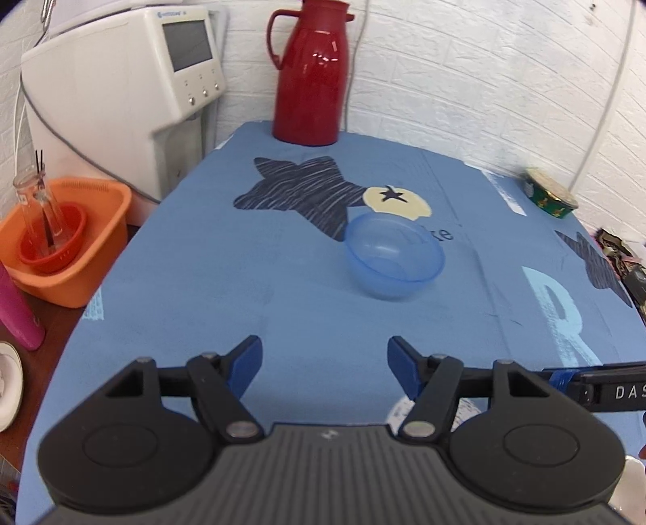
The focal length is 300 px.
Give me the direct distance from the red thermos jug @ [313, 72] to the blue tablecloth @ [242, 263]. about 38.2 centimetres
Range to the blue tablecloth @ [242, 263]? about 29.6 centimetres
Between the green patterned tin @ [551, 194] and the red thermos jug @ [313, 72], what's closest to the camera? the red thermos jug
